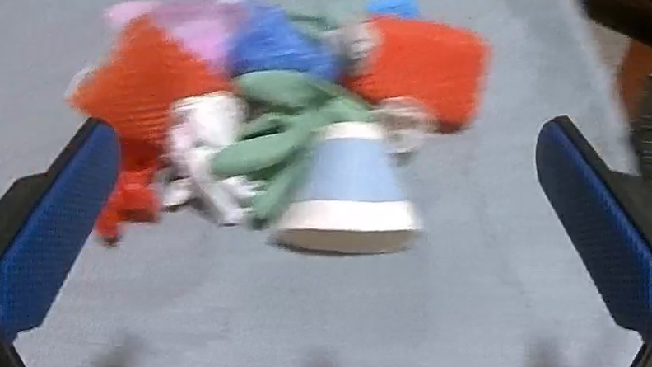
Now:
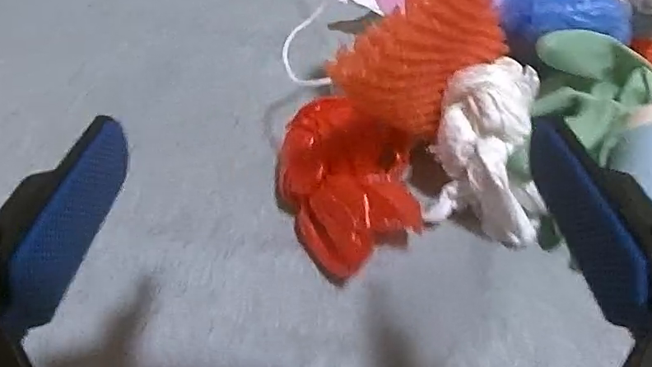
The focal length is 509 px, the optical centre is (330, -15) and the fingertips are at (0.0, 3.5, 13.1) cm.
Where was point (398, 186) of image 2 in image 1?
[145, 181]
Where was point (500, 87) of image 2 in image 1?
[201, 113]
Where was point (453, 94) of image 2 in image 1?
[171, 118]
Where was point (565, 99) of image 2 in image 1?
[269, 121]
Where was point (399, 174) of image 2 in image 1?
[153, 172]
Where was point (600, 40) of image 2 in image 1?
[292, 77]
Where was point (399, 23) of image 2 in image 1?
[120, 69]
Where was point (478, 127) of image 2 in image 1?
[190, 141]
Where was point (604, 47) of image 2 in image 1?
[297, 82]
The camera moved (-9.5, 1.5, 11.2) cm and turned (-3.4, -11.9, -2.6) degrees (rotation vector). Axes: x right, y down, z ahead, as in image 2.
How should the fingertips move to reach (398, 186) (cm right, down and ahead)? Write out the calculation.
Match in image 1: (145, 181)
Lens distortion: too large to triangulate
Depth ≈ 20.5 cm
Right of the camera ≈ 2.9 cm
Down from the camera ≈ 8.6 cm
From the fingertips = (right, down, depth) − fingertips = (2.9, 8.6, 20.5) − (0.0, 3.5, 13.1) = (2.9, 5.1, 7.4) cm
Between the fingers? no
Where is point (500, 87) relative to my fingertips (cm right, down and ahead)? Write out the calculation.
Match in image 1: (201, 113)
Lens distortion: too large to triangulate
Depth ≈ 21.3 cm
Right of the camera ≈ 7.5 cm
Down from the camera ≈ 4.5 cm
From the fingertips = (right, down, depth) − fingertips = (7.5, 4.5, 21.3) − (0.0, 3.5, 13.1) = (7.5, 1.0, 8.2) cm
Between the fingers? no
